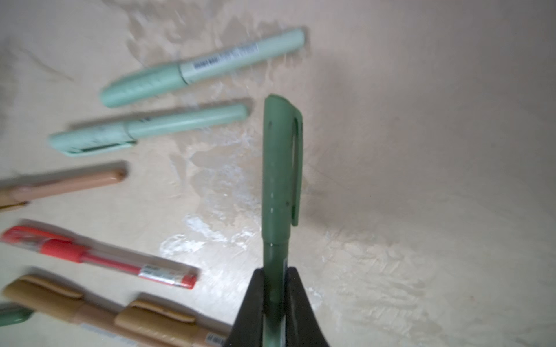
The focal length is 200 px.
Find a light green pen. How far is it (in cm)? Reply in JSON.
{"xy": [163, 78], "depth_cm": 12.7}
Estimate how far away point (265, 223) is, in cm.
8.3
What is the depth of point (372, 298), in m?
0.134
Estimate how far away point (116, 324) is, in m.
0.138
